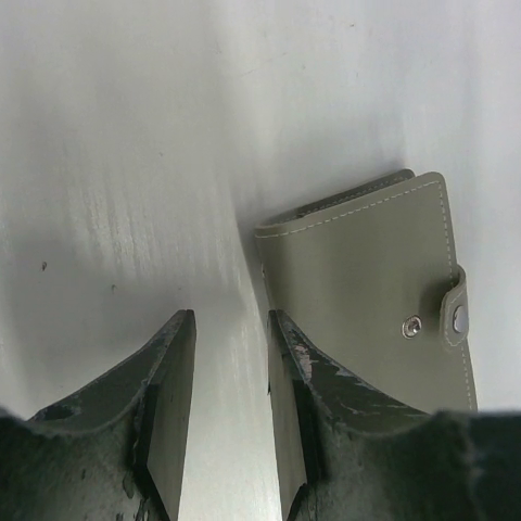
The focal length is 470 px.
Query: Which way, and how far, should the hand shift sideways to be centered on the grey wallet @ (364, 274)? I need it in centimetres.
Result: Looks like 4.6 centimetres right.
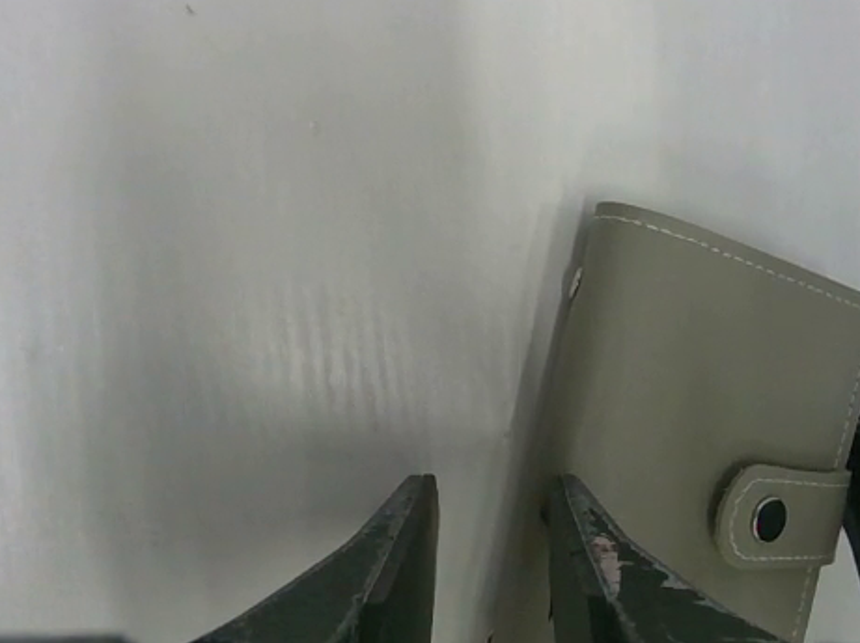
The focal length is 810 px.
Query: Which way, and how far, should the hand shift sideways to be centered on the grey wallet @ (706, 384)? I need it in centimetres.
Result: Looks like 4.2 centimetres right.
